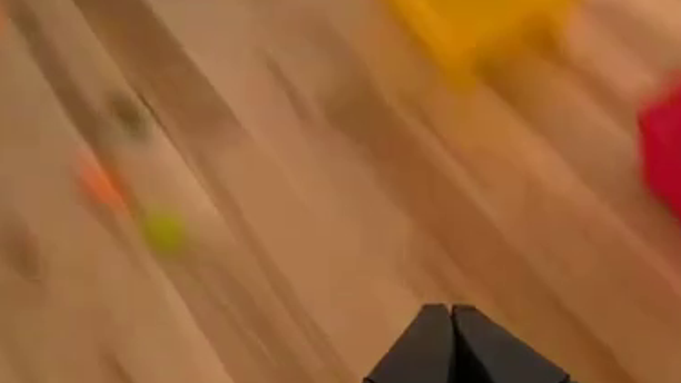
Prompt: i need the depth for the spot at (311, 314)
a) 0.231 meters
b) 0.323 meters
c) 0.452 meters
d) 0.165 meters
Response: b)

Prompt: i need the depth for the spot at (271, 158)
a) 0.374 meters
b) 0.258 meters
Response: a)

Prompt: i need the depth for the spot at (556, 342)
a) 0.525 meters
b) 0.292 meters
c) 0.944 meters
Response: b)

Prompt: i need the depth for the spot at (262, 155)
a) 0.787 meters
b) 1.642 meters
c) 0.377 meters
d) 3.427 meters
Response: c)

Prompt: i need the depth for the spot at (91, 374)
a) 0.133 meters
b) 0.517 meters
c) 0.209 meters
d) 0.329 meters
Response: d)

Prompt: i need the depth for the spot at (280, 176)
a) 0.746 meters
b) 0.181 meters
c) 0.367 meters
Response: c)

